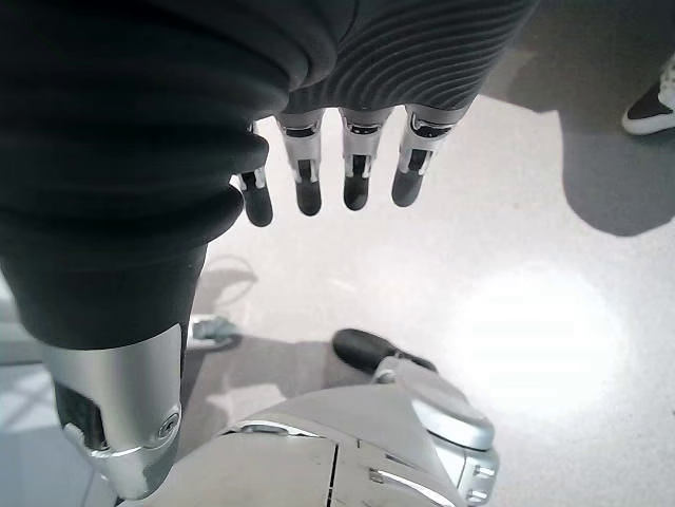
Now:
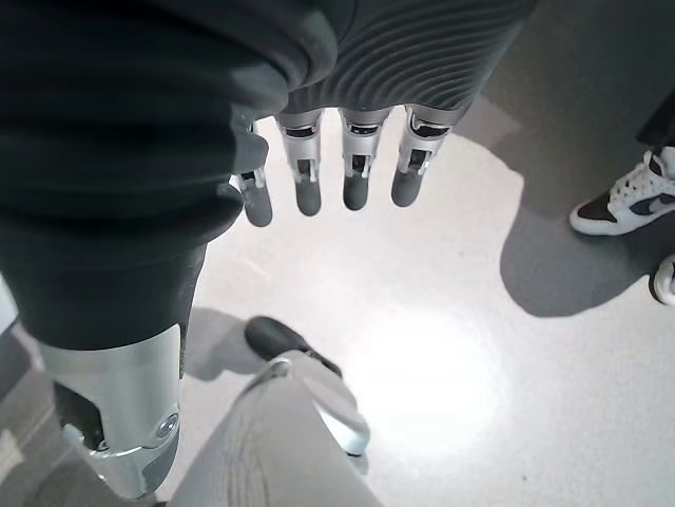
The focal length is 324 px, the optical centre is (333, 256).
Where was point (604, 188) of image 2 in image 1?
[652, 76]
